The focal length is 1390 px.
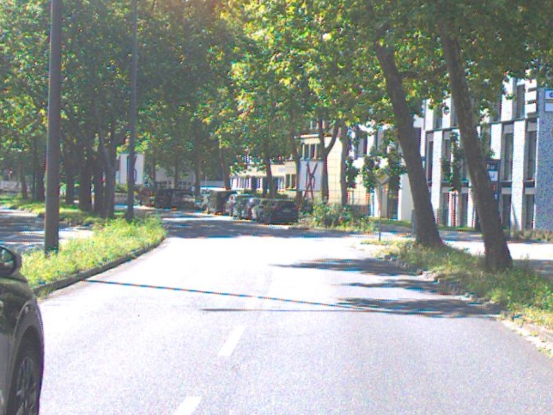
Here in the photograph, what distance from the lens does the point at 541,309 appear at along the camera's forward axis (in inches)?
755

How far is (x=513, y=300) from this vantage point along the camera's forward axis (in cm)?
2060

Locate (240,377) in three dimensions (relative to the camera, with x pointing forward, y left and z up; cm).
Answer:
(1241, 32, -144)

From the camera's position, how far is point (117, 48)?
230 ft

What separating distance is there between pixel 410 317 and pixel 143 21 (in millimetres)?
54086

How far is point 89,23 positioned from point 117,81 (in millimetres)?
3095

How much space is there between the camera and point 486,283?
2601 cm

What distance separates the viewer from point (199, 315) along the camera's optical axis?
62.1 feet

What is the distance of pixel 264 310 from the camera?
19.9 metres

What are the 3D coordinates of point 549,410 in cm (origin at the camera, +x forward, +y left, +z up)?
(1075, -214, -152)

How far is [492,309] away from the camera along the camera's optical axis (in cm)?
2054

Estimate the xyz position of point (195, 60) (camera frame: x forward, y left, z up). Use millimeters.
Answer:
(71255, 4083, 7116)

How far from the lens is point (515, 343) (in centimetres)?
1600

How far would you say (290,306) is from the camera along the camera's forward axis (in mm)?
21038

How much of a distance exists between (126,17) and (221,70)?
21.9 feet
